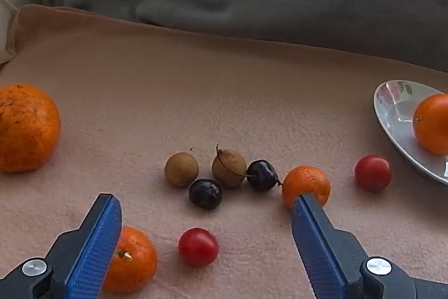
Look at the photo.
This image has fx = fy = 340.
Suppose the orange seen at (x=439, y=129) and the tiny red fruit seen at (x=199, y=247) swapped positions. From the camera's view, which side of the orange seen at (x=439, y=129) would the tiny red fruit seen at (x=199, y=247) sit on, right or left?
Right.

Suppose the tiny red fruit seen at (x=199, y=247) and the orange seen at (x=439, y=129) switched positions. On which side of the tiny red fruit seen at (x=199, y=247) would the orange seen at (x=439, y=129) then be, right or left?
Left.

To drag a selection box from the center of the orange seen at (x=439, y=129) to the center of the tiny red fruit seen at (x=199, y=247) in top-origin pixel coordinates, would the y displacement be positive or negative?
Positive.

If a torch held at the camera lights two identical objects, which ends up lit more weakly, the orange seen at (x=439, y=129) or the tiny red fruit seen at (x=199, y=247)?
The orange.

